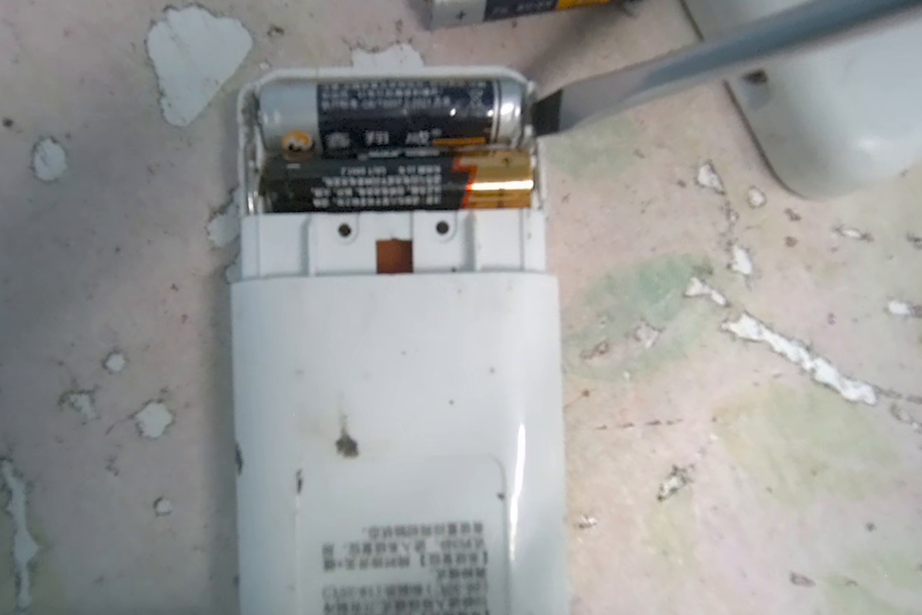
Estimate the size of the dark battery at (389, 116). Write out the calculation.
Physical size ≈ 4.4 cm
Edge pixels: (258, 120), (523, 113)
Apparent size = √((523 - 258)² + (120 - 113)²) = 265 px
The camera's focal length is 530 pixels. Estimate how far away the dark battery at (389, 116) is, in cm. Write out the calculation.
Depth = focal length · physical size / apparent size = 530 · 4.4 / 265 = 8.8 cm
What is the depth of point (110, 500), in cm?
9.8
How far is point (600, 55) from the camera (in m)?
0.101
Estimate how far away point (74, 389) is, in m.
0.098
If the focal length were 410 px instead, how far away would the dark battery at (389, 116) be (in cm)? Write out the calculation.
Depth = focal length · physical size / apparent size = 410 · 4.4 / 265 = 6.8 cm
